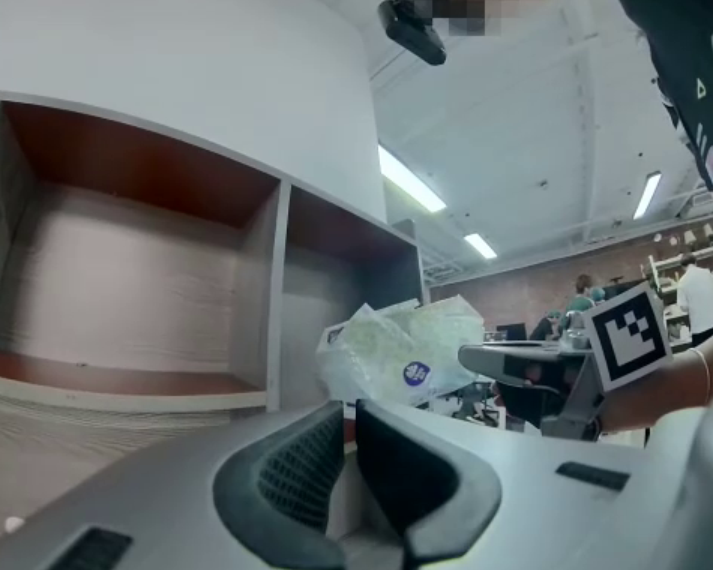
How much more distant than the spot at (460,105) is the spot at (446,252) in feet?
9.0 ft.
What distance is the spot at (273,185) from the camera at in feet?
0.8 ft.
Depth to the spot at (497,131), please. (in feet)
5.8 ft.
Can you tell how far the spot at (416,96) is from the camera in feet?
5.2 ft.
